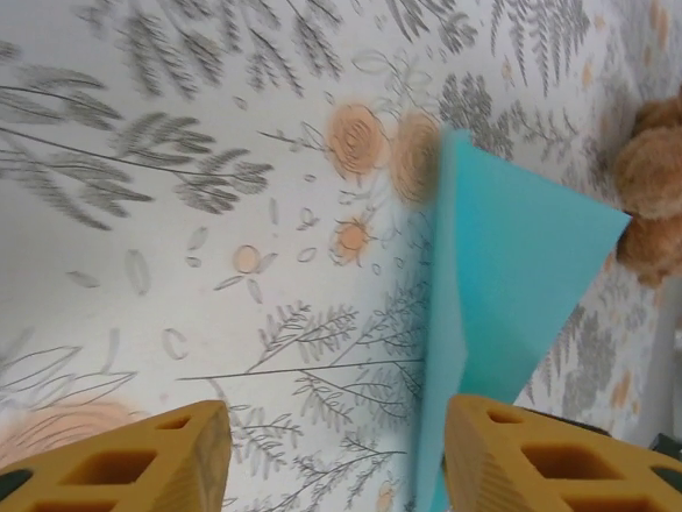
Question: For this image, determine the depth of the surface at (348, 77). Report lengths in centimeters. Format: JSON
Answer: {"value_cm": 16.9}

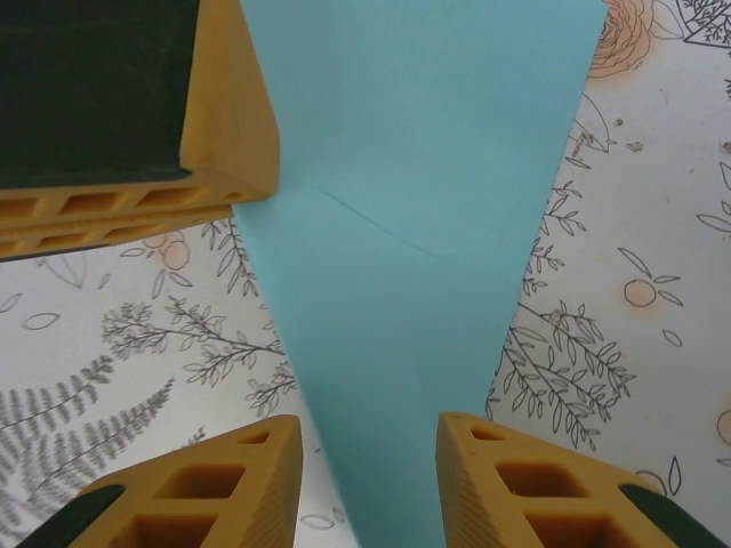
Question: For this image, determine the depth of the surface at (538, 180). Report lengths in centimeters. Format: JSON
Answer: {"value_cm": 13.7}

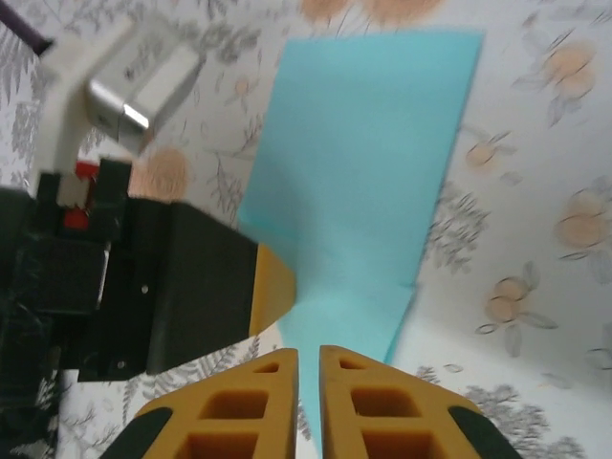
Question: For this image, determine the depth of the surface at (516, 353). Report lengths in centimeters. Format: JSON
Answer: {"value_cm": 13.2}

